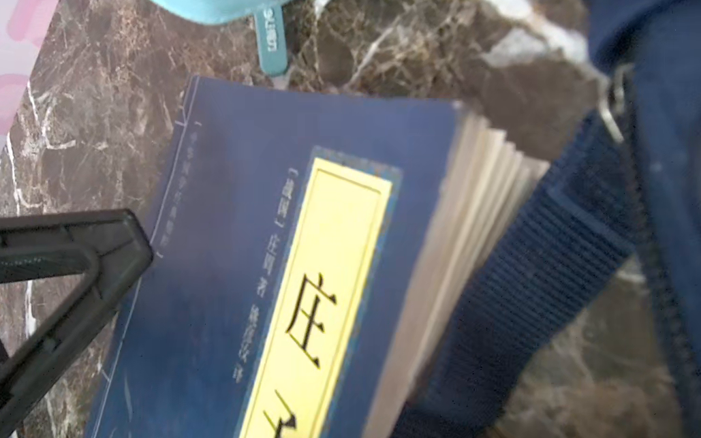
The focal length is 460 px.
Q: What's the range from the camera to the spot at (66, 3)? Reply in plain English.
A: Somewhere near 27.6cm.
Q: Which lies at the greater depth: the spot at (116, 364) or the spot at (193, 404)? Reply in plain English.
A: The spot at (116, 364) lies farther out.
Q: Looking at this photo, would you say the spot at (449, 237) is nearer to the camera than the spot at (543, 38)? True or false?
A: true
